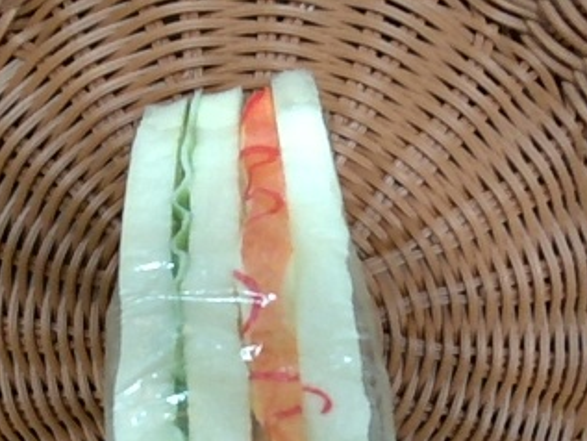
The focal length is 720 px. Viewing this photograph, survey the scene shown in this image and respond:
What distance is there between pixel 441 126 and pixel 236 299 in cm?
9.3

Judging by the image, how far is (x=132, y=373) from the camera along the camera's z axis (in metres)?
0.137

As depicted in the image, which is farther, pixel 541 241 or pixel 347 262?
pixel 541 241

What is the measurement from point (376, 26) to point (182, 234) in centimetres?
8.8

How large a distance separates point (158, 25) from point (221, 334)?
104mm

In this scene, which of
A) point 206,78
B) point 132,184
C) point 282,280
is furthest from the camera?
point 206,78

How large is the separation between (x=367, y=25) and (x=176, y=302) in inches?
4.00

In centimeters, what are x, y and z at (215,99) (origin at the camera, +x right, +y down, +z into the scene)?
(-1.9, -2.9, 17.8)

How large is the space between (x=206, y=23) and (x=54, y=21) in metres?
0.042

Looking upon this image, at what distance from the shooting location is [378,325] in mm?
210

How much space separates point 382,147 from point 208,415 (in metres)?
0.104

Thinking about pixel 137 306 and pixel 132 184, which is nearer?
pixel 137 306

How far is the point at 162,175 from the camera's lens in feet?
0.537

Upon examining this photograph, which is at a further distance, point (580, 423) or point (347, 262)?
point (580, 423)

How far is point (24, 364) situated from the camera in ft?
0.708

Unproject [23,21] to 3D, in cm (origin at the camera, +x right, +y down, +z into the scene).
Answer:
(-7.4, -5.4, 20.4)

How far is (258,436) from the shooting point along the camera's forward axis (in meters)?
0.128

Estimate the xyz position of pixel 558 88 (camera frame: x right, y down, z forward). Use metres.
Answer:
(0.074, -0.037, 0.207)

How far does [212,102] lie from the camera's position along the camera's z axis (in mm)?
178

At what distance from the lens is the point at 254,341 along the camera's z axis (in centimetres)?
13.7

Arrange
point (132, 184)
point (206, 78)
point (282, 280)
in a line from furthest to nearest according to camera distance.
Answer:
point (206, 78), point (132, 184), point (282, 280)

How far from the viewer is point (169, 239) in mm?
153

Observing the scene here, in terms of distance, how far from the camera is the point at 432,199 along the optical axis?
207mm
